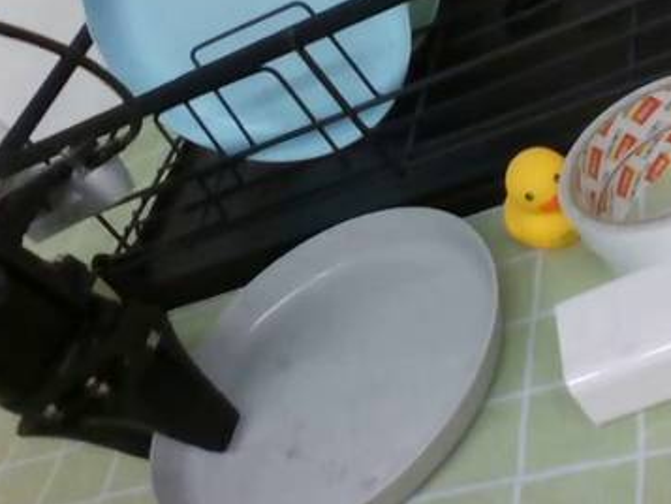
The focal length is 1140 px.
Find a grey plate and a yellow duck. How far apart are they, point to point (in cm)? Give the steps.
Grey plate: at (356, 356), depth ≈ 50.5 cm
Yellow duck: at (534, 219), depth ≈ 48.2 cm
Difference across the image ≈ 9.8 cm
Depth difference = 50.5 - 48.2 = 2.3 cm
Distance = √(difference across the image² + depth difference²) = √(9.8² + 2.3²) = 10.1 cm
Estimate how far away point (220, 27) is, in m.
0.645
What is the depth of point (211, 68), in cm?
53.8
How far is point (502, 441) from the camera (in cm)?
42.7
